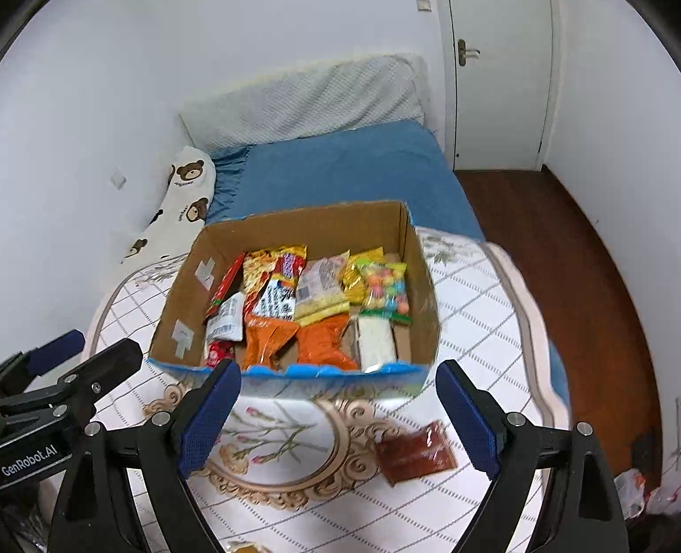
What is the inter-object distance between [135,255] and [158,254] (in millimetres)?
126

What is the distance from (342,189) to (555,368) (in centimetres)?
98.4

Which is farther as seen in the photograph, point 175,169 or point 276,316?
point 175,169

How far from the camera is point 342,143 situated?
4.324ft

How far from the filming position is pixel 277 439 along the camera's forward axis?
1.021ft

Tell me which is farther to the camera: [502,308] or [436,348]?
[502,308]

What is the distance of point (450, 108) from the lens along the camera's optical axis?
126.5 centimetres

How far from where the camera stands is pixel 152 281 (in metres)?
0.495

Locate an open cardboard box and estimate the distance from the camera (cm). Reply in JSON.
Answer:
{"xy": [409, 270], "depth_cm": 39.7}

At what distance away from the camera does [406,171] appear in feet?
3.576

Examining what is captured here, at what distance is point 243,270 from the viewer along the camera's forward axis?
0.459 meters

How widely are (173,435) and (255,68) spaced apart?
168.1cm

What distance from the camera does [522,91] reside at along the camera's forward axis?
41.44 inches

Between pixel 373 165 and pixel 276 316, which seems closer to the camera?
pixel 276 316

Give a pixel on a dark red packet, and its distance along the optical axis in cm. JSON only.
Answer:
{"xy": [414, 451], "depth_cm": 27.8}

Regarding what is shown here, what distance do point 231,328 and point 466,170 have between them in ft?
6.178

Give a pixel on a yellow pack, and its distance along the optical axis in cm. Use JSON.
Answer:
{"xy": [321, 297], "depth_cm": 38.9}

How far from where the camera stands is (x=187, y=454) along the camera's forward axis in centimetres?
5.8

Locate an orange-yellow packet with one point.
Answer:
[247, 552]

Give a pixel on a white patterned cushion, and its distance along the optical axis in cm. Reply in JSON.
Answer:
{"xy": [479, 315], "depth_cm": 38.6}

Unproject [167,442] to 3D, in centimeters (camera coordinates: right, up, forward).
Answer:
(-5.2, -5.0, 5.7)

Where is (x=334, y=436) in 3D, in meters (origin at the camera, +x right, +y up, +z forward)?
(-0.007, -0.209, 0.309)
